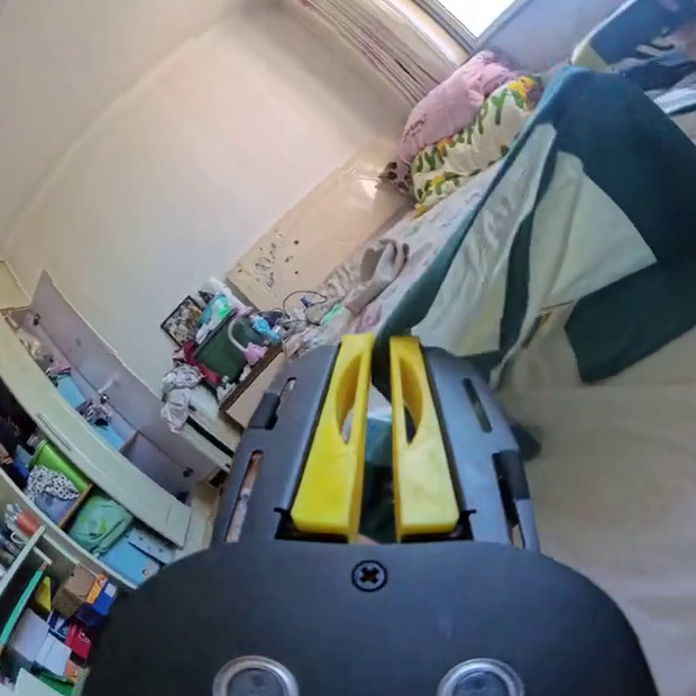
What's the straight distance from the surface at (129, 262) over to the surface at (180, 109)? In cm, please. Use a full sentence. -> The surface at (180, 109) lies at a distance from the surface at (129, 262) of about 123 centimeters.
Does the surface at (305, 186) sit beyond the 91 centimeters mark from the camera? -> yes
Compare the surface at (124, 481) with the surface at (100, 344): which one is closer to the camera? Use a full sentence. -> The surface at (124, 481) and the surface at (100, 344) differ in depth, and the closer of them is the surface at (124, 481).
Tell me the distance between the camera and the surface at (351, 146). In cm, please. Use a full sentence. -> In camera coordinates, the surface at (351, 146) has a depth of 210 centimeters.
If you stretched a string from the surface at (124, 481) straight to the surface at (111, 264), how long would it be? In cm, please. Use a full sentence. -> The actual distance between the surface at (124, 481) and the surface at (111, 264) is close to 149 centimeters.
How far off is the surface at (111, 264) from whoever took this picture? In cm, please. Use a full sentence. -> Relative to the camera, the surface at (111, 264) sits at a depth of 191 centimeters.
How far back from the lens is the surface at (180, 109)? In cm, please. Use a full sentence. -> Looking through the camera, the surface at (180, 109) is about 179 centimeters away.
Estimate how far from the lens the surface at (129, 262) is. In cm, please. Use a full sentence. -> The surface at (129, 262) has a depth from the camera of 195 centimeters.
